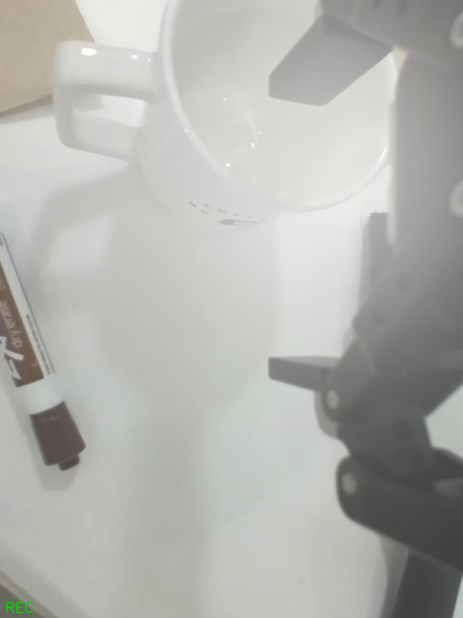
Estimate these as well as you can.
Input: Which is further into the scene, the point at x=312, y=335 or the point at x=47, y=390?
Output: the point at x=312, y=335
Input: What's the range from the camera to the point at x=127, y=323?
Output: 23.2 cm
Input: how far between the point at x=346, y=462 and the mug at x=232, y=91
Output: 21.1 cm
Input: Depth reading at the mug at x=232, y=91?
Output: 25.3 cm
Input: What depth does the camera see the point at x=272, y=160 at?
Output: 25.8 cm
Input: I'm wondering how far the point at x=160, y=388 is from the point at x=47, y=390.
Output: 5.6 cm
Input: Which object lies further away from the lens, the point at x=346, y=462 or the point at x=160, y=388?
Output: the point at x=160, y=388
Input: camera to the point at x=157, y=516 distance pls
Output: 22.9 cm
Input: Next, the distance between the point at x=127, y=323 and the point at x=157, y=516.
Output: 9.6 cm
